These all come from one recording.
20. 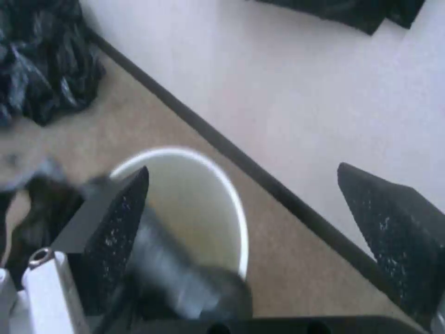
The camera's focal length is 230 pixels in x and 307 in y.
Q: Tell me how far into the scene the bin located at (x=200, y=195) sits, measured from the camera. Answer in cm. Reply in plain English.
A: I'd estimate 42.1 centimeters.
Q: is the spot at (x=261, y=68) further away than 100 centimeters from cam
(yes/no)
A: No.
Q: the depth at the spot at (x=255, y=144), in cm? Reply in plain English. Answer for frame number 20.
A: Depth: 62.8 centimeters.
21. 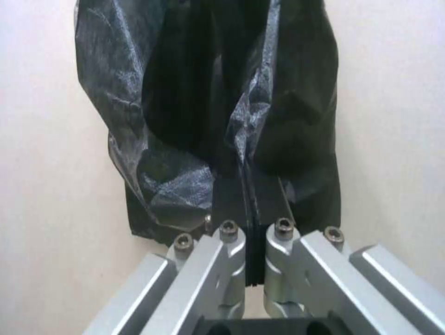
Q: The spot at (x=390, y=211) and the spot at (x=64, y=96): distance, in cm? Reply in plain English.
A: Around 63.1 centimeters, point to point.
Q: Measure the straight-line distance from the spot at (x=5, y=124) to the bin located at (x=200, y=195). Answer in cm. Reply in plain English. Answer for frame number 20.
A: Roughly 83.5 centimeters.
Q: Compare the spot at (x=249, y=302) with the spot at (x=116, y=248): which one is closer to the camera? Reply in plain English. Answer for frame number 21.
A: The spot at (x=249, y=302), by the look of it.
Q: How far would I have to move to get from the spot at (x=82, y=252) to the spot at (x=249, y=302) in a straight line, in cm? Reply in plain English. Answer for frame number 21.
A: About 37.9 centimeters.
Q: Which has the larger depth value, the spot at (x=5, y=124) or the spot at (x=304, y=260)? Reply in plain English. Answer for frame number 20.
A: My answer is the spot at (x=5, y=124).
